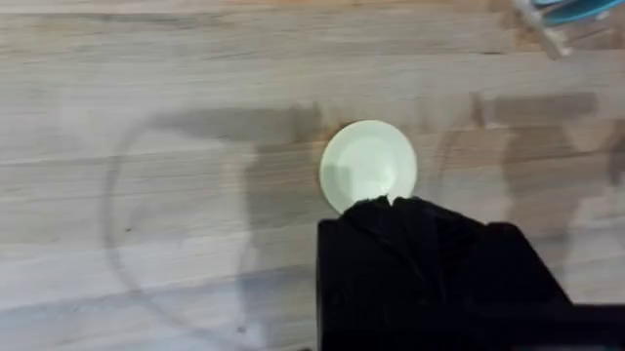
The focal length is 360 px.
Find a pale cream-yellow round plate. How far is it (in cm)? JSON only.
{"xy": [367, 171], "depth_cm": 41.0}
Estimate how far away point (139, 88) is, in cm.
35.6
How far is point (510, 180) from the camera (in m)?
0.451
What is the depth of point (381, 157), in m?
0.411
